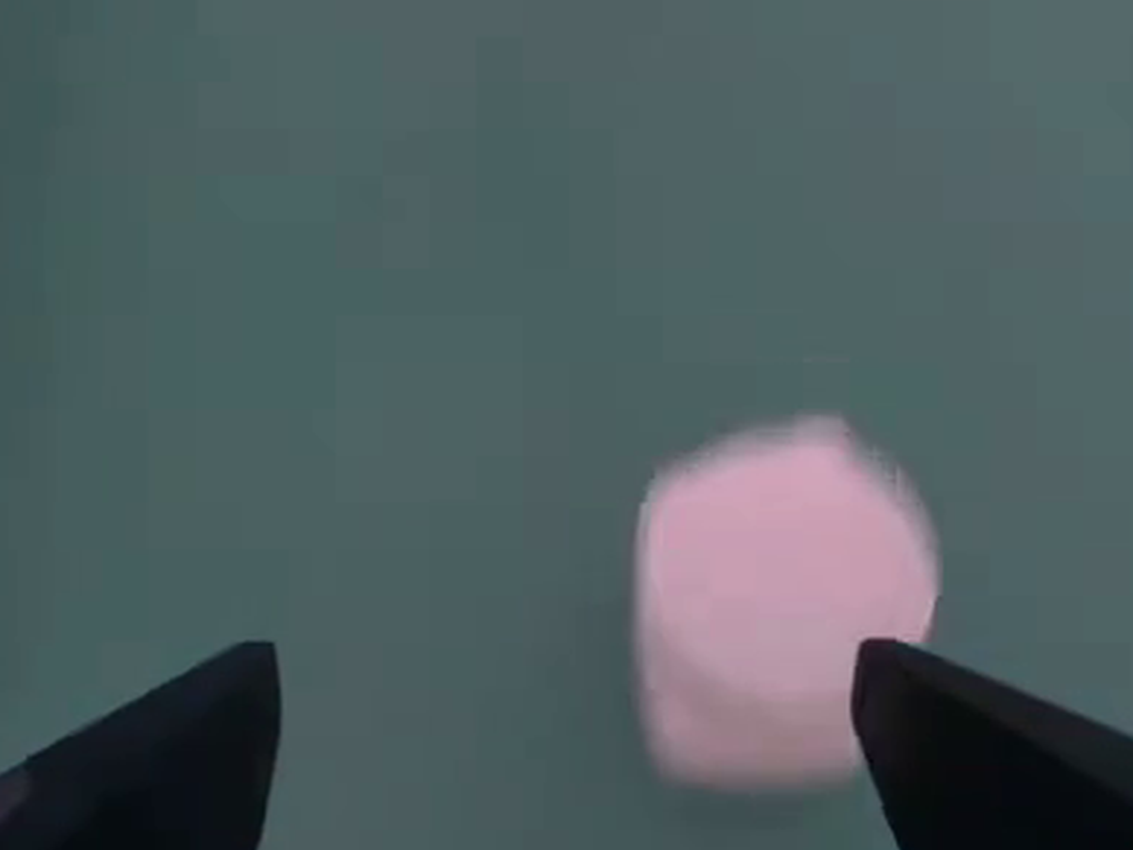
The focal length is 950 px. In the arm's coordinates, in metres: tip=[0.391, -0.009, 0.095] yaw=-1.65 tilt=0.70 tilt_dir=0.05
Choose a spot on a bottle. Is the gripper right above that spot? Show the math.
Bottle: at (784, 638)
Going straight down, the gripper lands at: (580, 769)
Error right in the image: about 0.026 m
Error up in the image: about 0.008 m
Image right, in the arm's axes = (cos(yaw), sin(yaw)) = (cos(-1.65), sin(-1.65)) = (-0.079, -0.997)
Image up, in the arm's axes = (-sin(yaw), cos(yaw)) = (0.997, -0.079)
Move = error right * image right + error up * image up = 0.026 * (-0.079, -0.997) + 0.008 * (0.997, -0.079) = (0.006, -0.027) m
New position = tip + move = (0.391, -0.009) + (0.006, -0.027) = (0.397, -0.036) m
Length of the move = sqrt(0.006^2 + (-0.027)^2) = 0.028 m
Lined up (within 0.02 m)? 0.028 >= 0.02, so no
